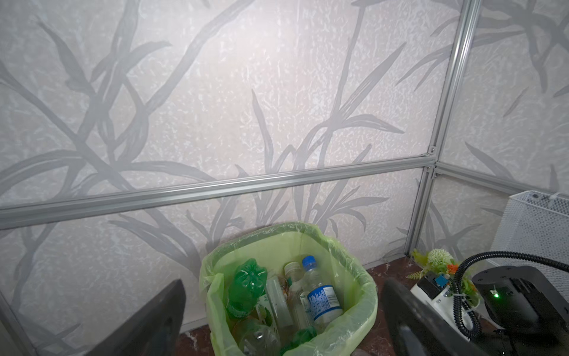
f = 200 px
Q1. Which ways, and how much each, should the gripper shift so its fingertips land on the blue-capped bottle @ <318, 297> in cm?
A1. It's 7.0 cm to the right, 27.6 cm down and 18.5 cm forward.

Q2. Say whether the green bottle @ <245, 286> is left of the gripper.
A2. Yes

Q3. What advance is still needed to bring the fingertips level with the green bottle @ <245, 286> in cm?
A3. Around 16.9 cm forward.

